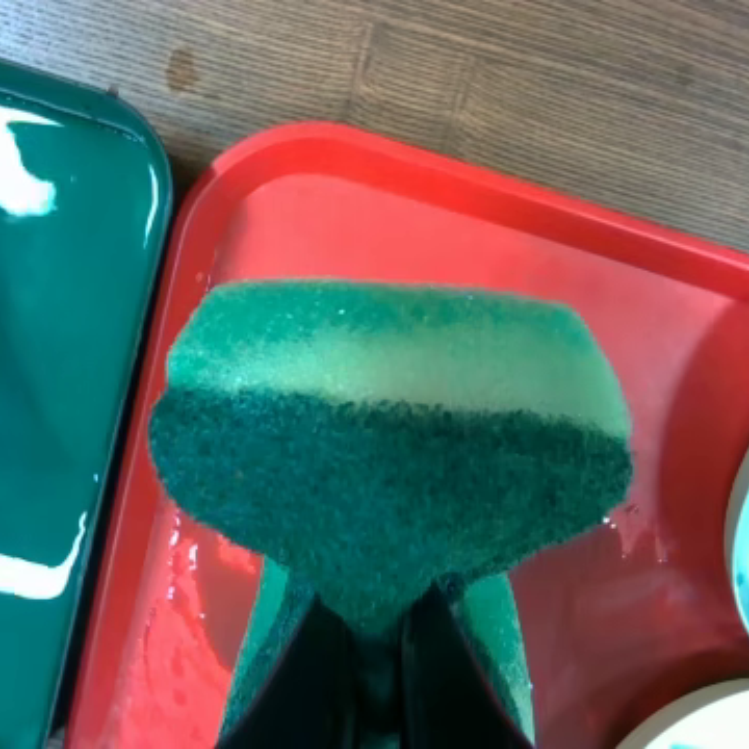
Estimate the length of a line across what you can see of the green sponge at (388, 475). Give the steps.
Physical size ≈ 5.3 cm
Edge pixels: (167, 487), (628, 463)
Size in the image = sqrt((628 - 167)^2 + (487 - 463)^2) = 462 px
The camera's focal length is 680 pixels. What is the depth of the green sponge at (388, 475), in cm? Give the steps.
Depth = focal length * physical size / size in the image = 680 * 5.3 / 462 = 7.8 cm
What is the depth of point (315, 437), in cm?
7.3
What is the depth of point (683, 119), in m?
0.245
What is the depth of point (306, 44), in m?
0.222
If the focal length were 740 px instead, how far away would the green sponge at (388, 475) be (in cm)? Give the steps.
Depth = focal length * physical size / size in the image = 740 * 5.3 / 462 = 8.5 cm
